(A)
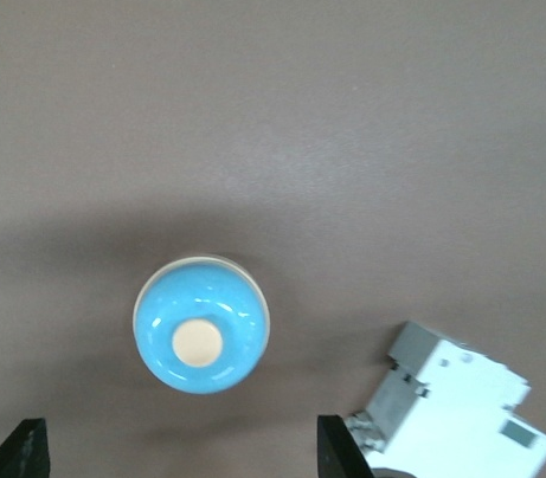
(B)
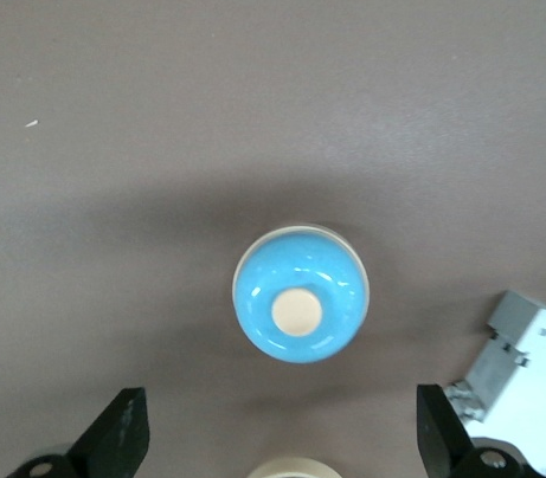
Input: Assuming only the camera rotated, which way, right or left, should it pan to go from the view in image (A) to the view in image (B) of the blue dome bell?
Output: left
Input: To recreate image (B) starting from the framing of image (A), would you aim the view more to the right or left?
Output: left
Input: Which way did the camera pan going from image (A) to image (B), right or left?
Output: left
